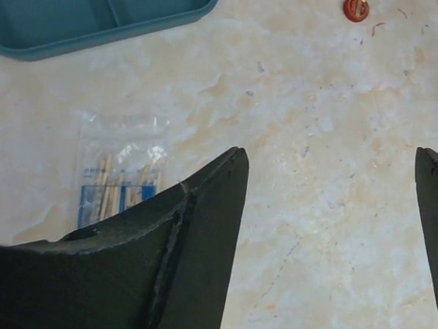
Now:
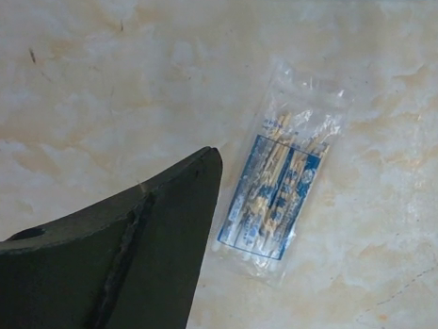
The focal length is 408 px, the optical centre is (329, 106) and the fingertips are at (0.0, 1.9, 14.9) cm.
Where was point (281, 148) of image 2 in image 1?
[112, 190]
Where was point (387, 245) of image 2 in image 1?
[250, 239]
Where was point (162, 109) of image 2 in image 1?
out of view
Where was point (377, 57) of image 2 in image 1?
[176, 80]
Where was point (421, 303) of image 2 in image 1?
[300, 278]
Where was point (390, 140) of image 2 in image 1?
[216, 147]
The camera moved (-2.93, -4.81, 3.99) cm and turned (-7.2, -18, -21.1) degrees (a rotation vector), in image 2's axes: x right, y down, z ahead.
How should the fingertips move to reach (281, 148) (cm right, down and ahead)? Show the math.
Same point in image 1: (112, 190)
Lens distortion: small
Without the rotation = (112, 190) rotated by (7.2, 18, 21.1) degrees = (251, 80)
Parallax in y = 80 - 148 = -68 px
Pixels from centre = 80 - 106 = -26 px
Depth = (focal length · move down - pixels from centre · move ahead) / parallax = (408 · (-4.81) - (-26) · 3.99) / (-68) = (-1962.48 - (-103.74)) / (-68) = -1858.74 / (-68) = 27.3 cm
Right of the camera = (x - centre x) · depth / focal length = (281 - 329) · 27.3 / 408 = -3.2 cm
Down from the camera = (y - centre y) · depth / focal length = (148 - 106) · 27.3 / 408 = 2.8 cm
Offset = (right, down, depth) - fingertips = (-3.2, 2.8, 27.3) - (0.0, 1.9, 14.9) = (-3.2, 0.9, 12.4) cm
Between the fingers? no
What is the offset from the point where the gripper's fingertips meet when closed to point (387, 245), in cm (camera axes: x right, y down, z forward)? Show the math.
Same point in image 1: (250, 239)
Lens distortion: small
Without the rotation = (250, 239) rotated by (7.2, 18, 21.1) degrees = (346, 170)
Parallax in y = 170 - 245 = -75 px
Pixels from centre = 170 - 106 = 64 px
Depth = (focal length · move down - pixels from centre · move ahead) / parallax = (408 · (-4.81) - 64 · 3.99) / (-75) = (-1962.48 - 255.36) / (-75) = -2217.84 / (-75) = 29.6 cm
Right of the camera = (x - centre x) · depth / focal length = (387 - 329) · 29.6 / 408 = 4.2 cm
Down from the camera = (y - centre y) · depth / focal length = (245 - 106) · 29.6 / 408 = 10.1 cm
Offset = (right, down, depth) - fingertips = (4.2, 10.1, 29.6) - (0.0, 1.9, 14.9) = (4.2, 8.2, 14.7) cm
Between the fingers? no
